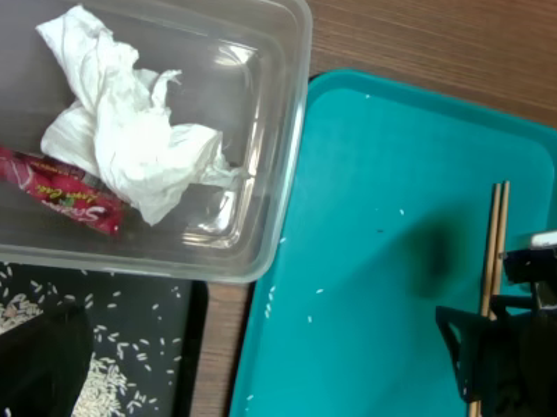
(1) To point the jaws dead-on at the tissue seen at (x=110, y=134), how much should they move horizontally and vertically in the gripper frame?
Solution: Left: 5.2 in and down: 1.5 in.
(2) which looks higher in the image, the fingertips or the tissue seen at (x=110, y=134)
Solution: The tissue seen at (x=110, y=134).
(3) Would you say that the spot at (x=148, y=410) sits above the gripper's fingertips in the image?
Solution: No.
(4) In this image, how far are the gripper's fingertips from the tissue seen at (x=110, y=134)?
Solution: Approximately 9.9 in.
